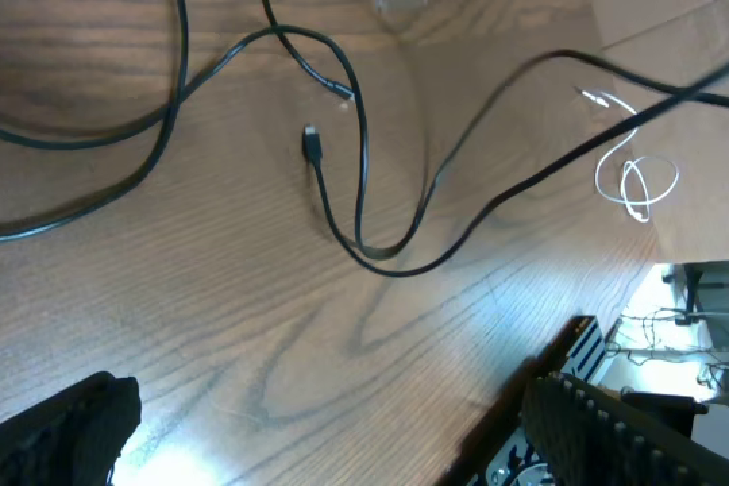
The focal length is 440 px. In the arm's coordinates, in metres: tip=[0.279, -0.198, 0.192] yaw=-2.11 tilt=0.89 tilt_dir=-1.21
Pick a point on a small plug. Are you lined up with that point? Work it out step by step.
Small plug: pixel (312, 150)
Going straight down, the gripper lands at: (121, 353)
Error right in the picture ≈ 0.122 m
Error up in the picture ≈ 0.155 m
Picture right, in the arm's axes = (cos(yaw), sin(yaw)) = (cos(-2.11), sin(-2.11)) = (-0.513, -0.858)
Picture up, in the arm's axes = (-sin(yaw), cos(yaw)) = (0.858, -0.513)
Move = error right × picture right + error up × picture up = 0.122 × (-0.513, -0.858) + 0.155 × (0.858, -0.513) = (0.070, -0.184) m
Target = tip + move = (0.279, -0.198) + (0.070, -0.184) = (0.349, -0.382) m
Length of the move = √(0.070² + (-0.184)²) = 0.197 m
Lined up (within 0.02 m)? 0.197 ≥ 0.02, so no
